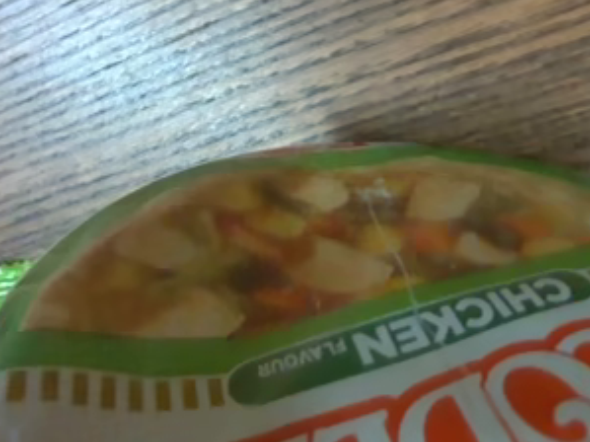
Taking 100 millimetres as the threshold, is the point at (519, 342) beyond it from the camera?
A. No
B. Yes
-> A. No
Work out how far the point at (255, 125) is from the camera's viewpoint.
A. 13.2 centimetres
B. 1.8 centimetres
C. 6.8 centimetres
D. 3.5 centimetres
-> A. 13.2 centimetres
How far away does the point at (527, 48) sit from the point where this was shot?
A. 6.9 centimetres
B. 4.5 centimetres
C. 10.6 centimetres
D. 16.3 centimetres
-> C. 10.6 centimetres
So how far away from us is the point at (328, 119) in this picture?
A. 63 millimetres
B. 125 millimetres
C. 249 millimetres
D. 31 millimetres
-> B. 125 millimetres
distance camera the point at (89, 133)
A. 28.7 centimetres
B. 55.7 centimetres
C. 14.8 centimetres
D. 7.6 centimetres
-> C. 14.8 centimetres
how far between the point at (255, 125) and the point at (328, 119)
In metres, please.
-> 0.016 metres
